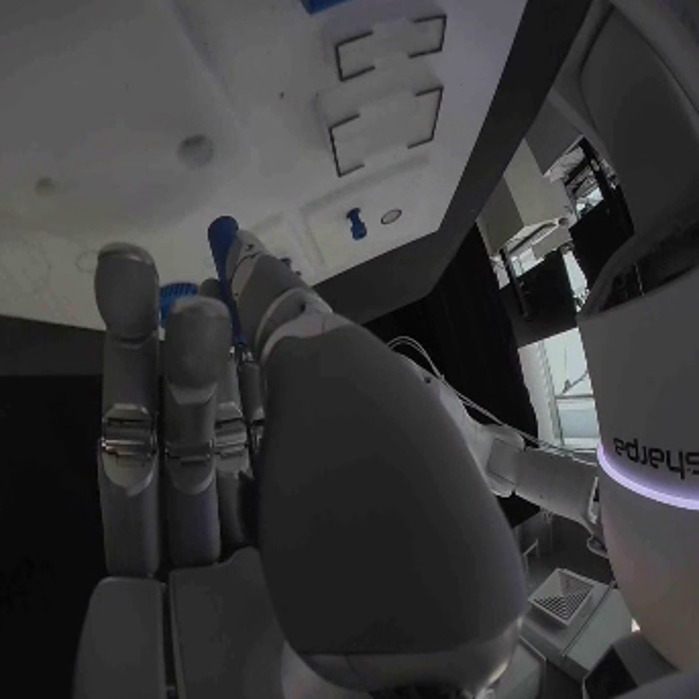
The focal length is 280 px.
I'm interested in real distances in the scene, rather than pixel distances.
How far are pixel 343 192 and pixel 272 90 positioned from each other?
0.335 feet

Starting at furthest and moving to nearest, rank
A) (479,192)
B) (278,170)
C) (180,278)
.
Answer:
(479,192) → (180,278) → (278,170)

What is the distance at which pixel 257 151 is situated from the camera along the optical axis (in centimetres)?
14.1

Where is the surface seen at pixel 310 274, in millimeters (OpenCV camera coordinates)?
(-45, -72, 319)

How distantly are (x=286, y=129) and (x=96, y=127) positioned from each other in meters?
0.099

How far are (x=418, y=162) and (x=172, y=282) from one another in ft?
0.736

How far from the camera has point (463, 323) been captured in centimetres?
144.6

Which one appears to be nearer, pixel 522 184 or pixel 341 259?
pixel 341 259

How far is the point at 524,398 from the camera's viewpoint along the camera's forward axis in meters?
1.396

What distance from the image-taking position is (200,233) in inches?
6.58

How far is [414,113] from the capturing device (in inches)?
5.39

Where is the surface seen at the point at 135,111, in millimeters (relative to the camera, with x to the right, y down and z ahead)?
(-80, -79, 72)

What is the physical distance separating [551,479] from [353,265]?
480 millimetres

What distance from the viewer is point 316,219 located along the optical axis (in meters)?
0.226

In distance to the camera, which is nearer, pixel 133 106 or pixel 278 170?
pixel 133 106

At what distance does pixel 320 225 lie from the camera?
0.775 feet

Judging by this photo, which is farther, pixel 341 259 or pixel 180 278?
pixel 341 259

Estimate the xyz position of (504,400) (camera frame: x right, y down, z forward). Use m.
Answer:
(0.872, 0.211, 1.415)

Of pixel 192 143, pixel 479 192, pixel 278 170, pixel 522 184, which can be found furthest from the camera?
pixel 522 184

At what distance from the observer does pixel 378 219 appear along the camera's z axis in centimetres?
26.7

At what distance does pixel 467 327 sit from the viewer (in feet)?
4.746

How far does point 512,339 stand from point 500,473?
1.138 metres

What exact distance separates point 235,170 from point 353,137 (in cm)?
6.7
